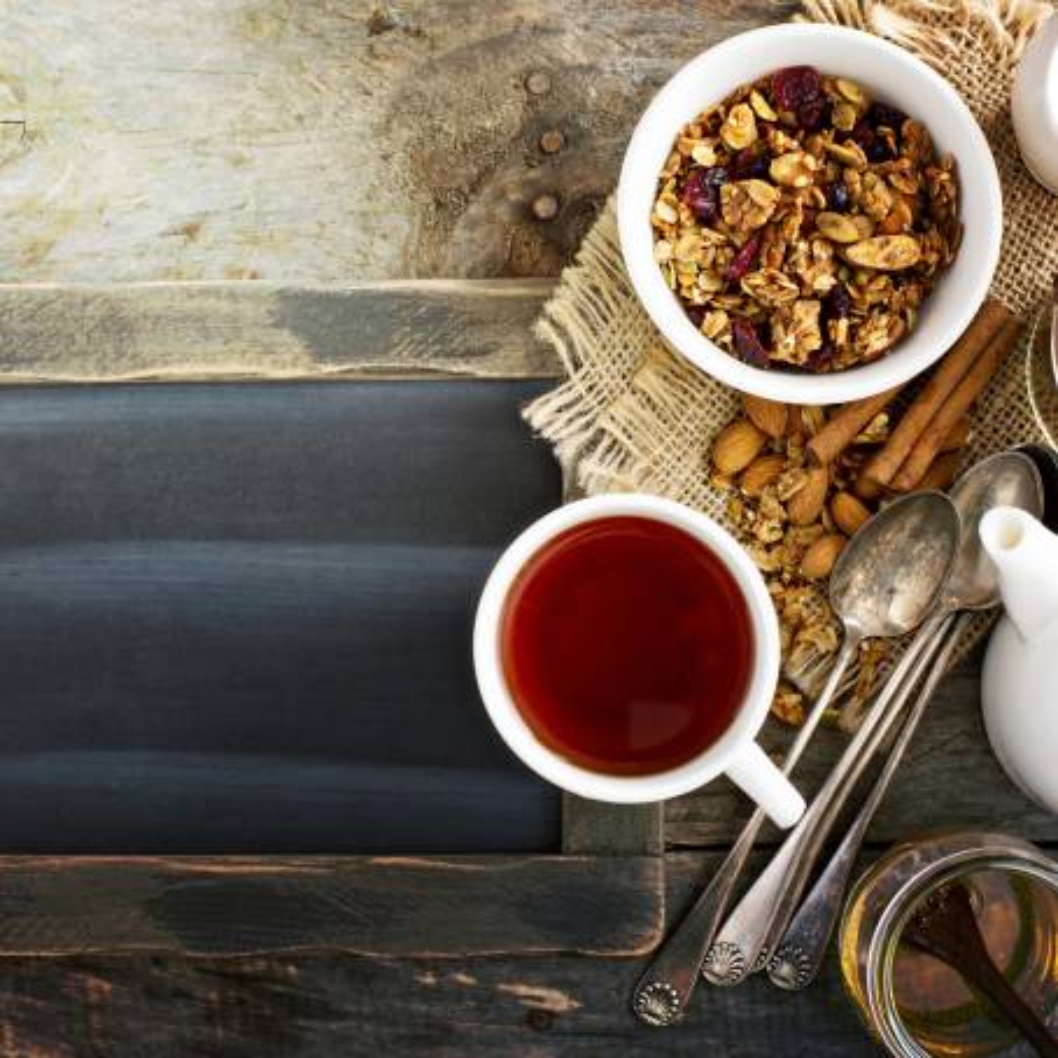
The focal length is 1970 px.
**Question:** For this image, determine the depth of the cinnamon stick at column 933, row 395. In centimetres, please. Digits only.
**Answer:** 64.3

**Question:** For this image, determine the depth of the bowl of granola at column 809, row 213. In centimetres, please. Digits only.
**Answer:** 62.1

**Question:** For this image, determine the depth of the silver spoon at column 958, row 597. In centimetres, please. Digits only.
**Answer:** 64.5

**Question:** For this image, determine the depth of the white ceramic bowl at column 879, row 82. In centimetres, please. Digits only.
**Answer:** 62.2

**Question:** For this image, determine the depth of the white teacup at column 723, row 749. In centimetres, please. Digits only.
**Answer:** 59.4

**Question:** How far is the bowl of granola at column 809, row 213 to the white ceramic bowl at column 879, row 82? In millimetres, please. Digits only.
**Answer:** 47

